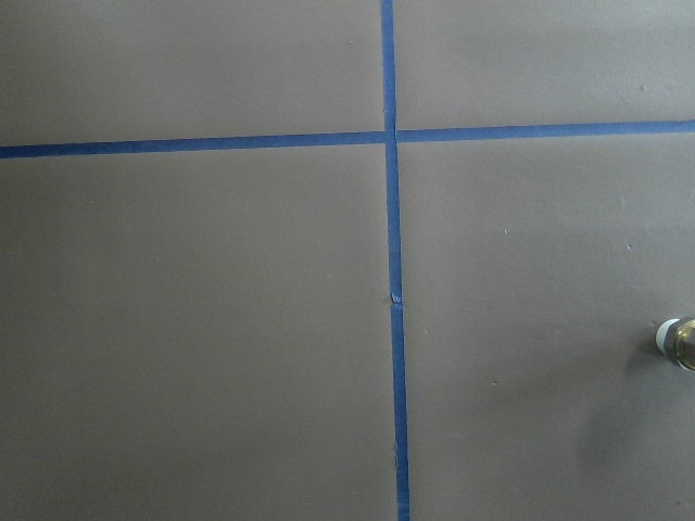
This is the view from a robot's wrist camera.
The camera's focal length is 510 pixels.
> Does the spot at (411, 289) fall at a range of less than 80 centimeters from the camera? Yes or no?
yes
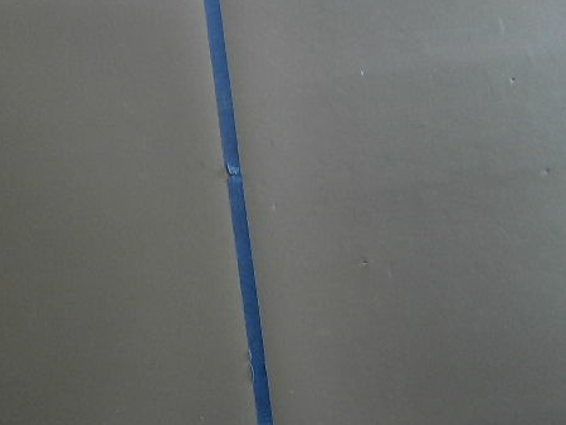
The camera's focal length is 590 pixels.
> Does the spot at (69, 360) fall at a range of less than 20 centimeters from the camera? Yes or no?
no
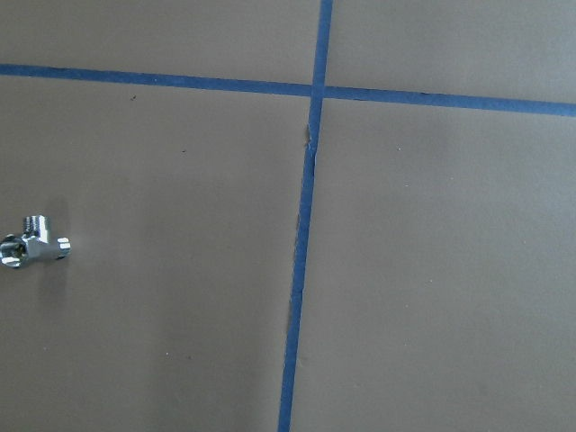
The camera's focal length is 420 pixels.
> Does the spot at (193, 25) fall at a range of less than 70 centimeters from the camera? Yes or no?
yes
